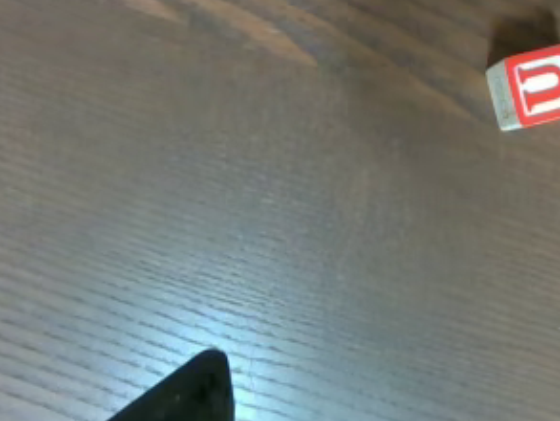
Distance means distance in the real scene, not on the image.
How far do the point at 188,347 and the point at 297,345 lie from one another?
0.05 metres

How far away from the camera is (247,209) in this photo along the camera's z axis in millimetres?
286

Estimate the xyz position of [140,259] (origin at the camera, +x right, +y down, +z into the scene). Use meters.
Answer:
(-0.058, 0.021, 0.291)

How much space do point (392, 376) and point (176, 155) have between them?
5.45 inches

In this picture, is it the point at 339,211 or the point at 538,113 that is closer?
the point at 538,113

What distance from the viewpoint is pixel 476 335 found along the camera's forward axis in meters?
0.28

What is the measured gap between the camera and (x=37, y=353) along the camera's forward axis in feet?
0.97

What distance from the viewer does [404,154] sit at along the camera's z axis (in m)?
0.28

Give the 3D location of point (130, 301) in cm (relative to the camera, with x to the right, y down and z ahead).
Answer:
(-6.2, 3.9, 29.2)

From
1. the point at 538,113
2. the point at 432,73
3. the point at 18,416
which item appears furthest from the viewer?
the point at 18,416

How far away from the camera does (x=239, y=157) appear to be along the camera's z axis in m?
0.28

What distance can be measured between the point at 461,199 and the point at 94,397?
0.599ft

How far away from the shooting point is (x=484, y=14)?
0.27m

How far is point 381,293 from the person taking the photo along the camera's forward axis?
28.4cm

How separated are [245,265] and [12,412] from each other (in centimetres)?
11.5

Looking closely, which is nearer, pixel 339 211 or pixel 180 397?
pixel 180 397

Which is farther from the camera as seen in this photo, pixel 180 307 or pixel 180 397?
pixel 180 307

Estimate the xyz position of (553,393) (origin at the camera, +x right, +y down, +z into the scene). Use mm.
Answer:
(129, 88, 282)

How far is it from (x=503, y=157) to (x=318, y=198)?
0.289 feet

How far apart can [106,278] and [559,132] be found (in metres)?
0.21

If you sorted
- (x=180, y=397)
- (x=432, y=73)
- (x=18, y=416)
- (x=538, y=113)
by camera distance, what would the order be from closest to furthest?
(x=180, y=397), (x=538, y=113), (x=432, y=73), (x=18, y=416)

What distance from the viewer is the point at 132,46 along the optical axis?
0.935 ft

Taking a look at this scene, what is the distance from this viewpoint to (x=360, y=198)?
28.2 centimetres
